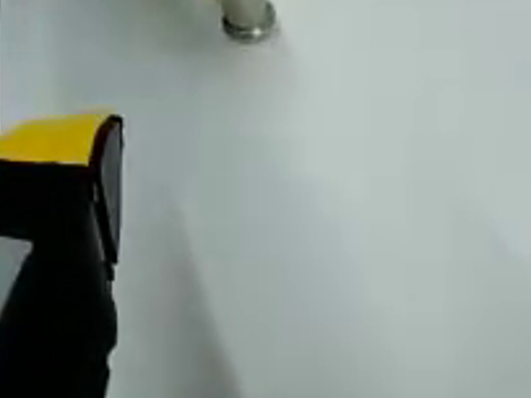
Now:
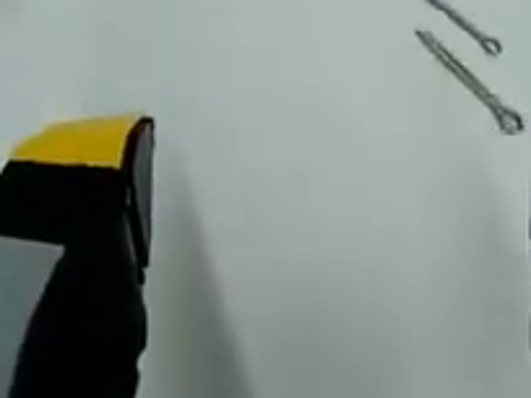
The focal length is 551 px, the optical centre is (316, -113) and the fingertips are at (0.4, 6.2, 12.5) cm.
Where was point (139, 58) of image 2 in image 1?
[406, 139]
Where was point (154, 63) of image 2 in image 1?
[423, 142]
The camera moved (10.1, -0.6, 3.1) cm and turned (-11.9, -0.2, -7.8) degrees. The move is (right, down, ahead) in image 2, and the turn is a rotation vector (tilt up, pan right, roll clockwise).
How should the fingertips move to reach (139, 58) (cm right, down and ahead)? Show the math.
Same point in image 1: (406, 139)
Lens distortion: too large to triangulate
Depth by eye ≈ 18.6 cm
Right of the camera ≈ -6.4 cm
Down from the camera ≈ 6.2 cm
From the fingertips = (right, down, depth) − fingertips = (-6.4, 6.2, 18.6) − (0.4, 6.2, 12.5) = (-6.8, 0.0, 6.1) cm
Between the fingers? no
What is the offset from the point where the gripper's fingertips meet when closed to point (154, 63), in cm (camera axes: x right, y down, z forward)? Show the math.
Same point in image 1: (423, 142)
Lens distortion: too large to triangulate
Depth by eye ≈ 18.5 cm
Right of the camera ≈ -5.8 cm
Down from the camera ≈ 6.4 cm
From the fingertips = (right, down, depth) − fingertips = (-5.8, 6.4, 18.5) − (0.4, 6.2, 12.5) = (-6.2, 0.2, 6.0) cm
Between the fingers? no
